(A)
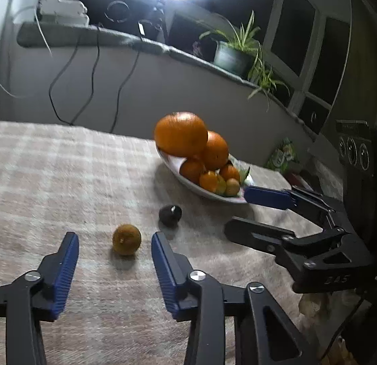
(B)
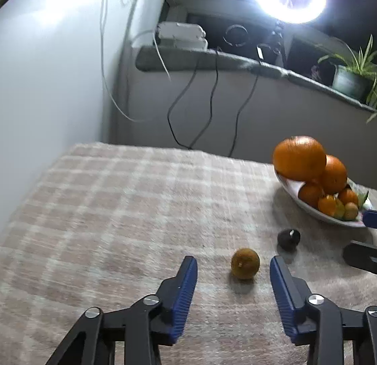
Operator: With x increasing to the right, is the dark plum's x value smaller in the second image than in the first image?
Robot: No.
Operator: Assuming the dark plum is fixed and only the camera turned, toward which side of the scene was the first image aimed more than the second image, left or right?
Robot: Right.
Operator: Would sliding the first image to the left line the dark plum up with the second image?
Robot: No.
